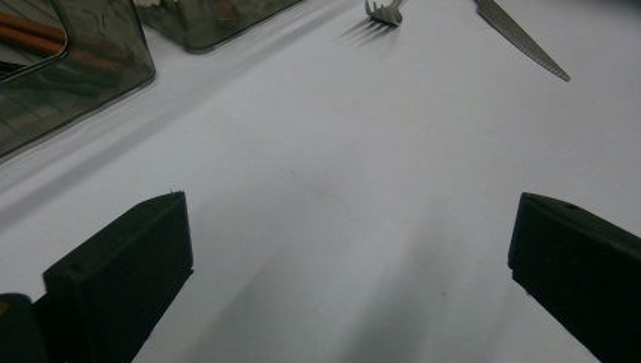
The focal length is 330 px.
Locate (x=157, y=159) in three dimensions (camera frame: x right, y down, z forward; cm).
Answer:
(-7.5, -1.0, 15.1)

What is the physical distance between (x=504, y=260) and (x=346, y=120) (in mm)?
102

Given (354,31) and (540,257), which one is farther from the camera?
(354,31)

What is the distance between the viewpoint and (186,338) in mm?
110

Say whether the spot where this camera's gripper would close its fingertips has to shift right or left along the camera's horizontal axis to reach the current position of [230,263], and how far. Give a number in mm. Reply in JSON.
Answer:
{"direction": "left", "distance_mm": 44}

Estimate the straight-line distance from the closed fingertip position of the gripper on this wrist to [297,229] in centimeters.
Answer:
3.4

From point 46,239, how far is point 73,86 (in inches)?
2.74

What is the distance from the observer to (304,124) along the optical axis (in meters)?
0.17

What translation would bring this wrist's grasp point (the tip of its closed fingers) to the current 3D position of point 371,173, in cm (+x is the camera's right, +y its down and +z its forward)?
(1.5, -1.2, 4.7)

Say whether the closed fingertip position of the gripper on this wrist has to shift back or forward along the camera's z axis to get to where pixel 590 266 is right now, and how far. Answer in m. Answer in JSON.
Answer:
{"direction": "back", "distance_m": 0.048}

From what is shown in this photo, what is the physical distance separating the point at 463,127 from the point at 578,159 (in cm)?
6.6

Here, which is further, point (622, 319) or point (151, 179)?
point (151, 179)

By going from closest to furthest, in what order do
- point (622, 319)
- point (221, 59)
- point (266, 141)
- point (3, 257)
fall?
point (622, 319) → point (3, 257) → point (266, 141) → point (221, 59)

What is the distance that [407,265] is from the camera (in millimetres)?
135

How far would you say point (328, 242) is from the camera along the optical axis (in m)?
0.14

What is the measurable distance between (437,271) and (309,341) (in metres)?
0.06

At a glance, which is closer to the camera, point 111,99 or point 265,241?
point 265,241

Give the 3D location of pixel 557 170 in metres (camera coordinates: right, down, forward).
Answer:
(0.128, -0.006, 0.176)

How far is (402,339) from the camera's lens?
4.63 inches

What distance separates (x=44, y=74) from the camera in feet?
0.44

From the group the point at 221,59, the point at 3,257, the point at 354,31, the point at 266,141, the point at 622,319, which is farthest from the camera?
the point at 354,31

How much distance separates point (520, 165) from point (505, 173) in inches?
0.49

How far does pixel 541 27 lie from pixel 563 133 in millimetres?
130

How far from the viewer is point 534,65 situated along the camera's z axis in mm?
235

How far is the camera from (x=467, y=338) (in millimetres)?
120

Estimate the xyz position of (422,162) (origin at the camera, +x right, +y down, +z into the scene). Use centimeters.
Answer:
(5.2, -1.0, 16.8)

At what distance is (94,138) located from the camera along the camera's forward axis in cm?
15.4
